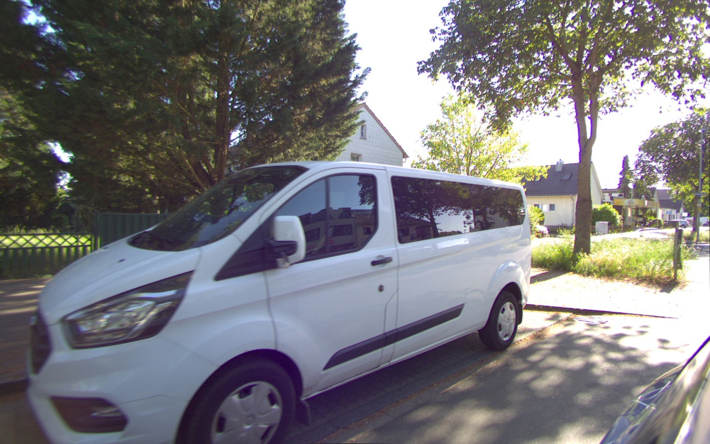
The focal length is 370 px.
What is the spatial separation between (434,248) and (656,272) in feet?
29.8

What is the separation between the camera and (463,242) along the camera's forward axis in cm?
366

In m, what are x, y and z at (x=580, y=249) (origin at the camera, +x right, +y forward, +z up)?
(6.82, 10.91, -0.92)

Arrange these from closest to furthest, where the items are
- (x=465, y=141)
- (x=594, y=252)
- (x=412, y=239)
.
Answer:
1. (x=412, y=239)
2. (x=594, y=252)
3. (x=465, y=141)

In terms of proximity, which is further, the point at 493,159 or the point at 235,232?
the point at 493,159

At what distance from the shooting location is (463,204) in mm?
3667

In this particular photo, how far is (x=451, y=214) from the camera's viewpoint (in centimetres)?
356

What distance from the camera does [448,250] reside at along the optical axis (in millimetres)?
3475

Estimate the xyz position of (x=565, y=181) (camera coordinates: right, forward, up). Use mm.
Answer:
(21524, 36776, 3448)

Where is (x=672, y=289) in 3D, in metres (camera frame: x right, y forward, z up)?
(6.79, 7.73, -1.46)

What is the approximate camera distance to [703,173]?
28.7 metres

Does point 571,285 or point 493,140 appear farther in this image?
point 493,140

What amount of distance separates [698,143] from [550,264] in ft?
98.4

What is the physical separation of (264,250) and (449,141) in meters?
23.4

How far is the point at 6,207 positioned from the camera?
2010cm

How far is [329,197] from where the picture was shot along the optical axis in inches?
107

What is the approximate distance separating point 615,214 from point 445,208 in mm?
39561

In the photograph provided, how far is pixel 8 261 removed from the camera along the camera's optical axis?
272 inches

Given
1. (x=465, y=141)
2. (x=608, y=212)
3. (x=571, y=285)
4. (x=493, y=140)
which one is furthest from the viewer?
(x=608, y=212)

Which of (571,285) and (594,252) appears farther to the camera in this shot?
(594,252)

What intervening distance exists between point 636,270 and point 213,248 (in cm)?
1089

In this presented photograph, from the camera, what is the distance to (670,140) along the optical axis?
102ft

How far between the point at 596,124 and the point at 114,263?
1202cm
